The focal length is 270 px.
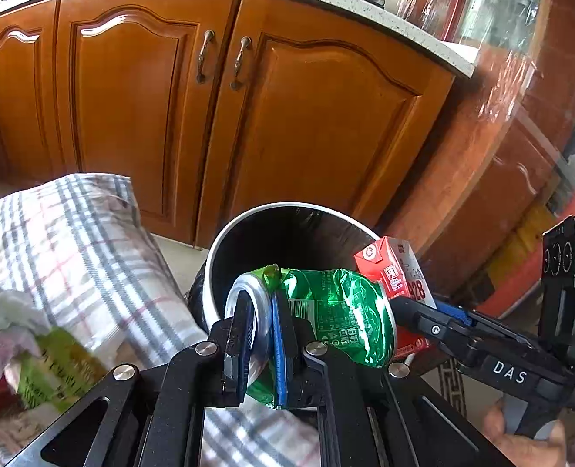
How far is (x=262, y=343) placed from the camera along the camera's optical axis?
9.9 centimetres

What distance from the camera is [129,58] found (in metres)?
0.394

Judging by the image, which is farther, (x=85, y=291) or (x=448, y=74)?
(x=448, y=74)

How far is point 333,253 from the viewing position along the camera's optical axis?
0.314 metres

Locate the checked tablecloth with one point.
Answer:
[68,226]

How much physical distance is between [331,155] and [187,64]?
351mm

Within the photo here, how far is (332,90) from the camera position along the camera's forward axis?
45.6cm

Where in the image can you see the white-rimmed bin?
[229,240]

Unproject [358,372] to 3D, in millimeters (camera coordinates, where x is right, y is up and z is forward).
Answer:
(23, -43, 73)

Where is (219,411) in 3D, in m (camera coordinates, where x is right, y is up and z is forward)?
(-0.039, -0.110, 0.135)

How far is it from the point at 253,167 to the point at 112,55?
0.417 meters

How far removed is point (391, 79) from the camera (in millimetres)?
428

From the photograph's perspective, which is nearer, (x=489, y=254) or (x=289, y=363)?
(x=289, y=363)

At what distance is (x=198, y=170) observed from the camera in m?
0.584

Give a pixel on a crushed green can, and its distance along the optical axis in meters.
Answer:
(328,318), 0.122 meters

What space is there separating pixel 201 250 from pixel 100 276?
637 mm

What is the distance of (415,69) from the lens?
0.405 metres

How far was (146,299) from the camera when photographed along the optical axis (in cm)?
16.6

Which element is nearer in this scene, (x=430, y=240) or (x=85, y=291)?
(x=85, y=291)

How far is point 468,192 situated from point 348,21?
39.0 cm
